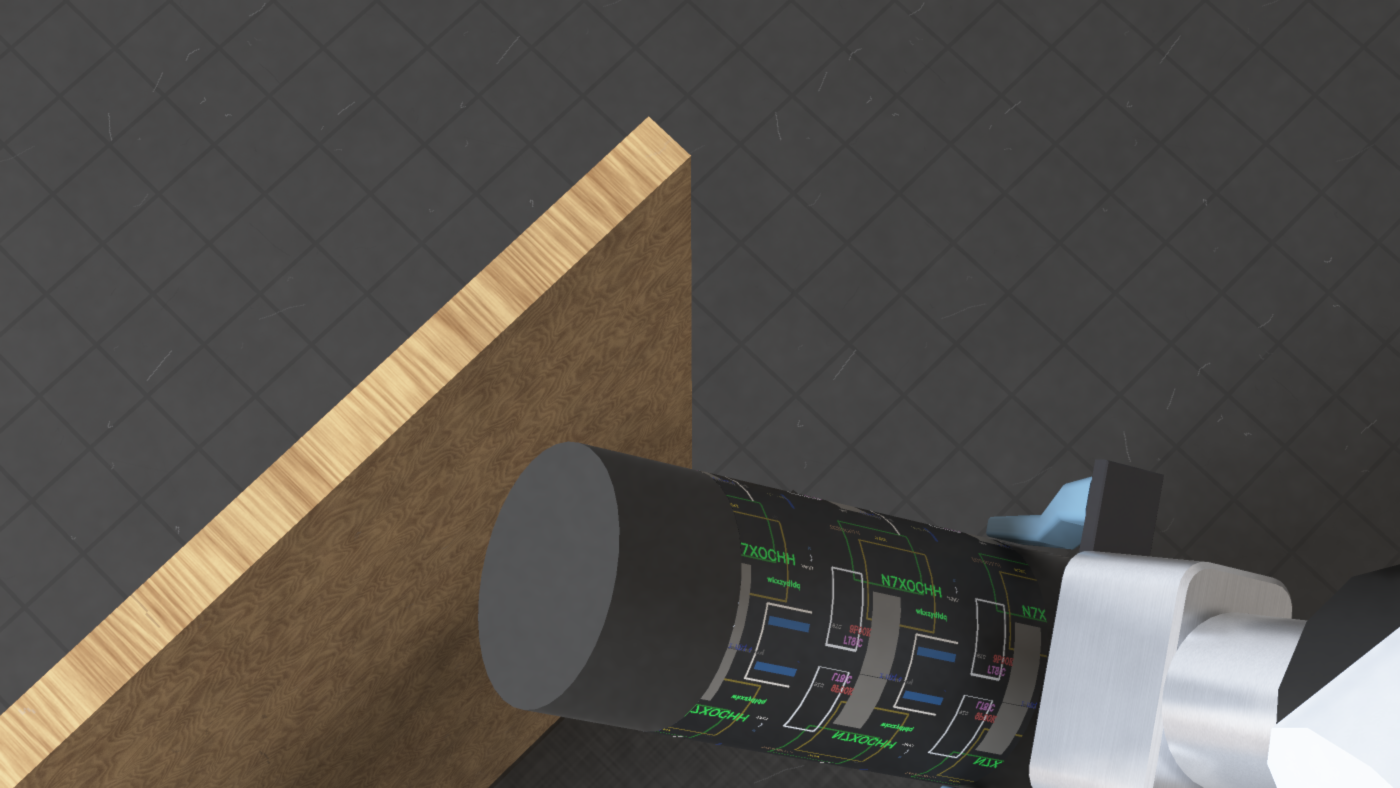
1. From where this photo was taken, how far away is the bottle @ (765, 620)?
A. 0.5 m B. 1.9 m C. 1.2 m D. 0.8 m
D. 0.8 m
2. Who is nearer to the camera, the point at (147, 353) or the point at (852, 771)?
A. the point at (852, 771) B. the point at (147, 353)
A. the point at (852, 771)
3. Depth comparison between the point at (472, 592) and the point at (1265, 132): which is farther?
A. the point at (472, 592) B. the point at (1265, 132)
B. the point at (1265, 132)
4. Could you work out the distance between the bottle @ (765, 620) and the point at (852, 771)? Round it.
0.3 m.
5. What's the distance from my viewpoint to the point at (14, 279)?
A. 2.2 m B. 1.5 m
A. 2.2 m
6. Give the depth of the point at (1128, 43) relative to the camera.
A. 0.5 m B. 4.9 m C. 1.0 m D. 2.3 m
D. 2.3 m
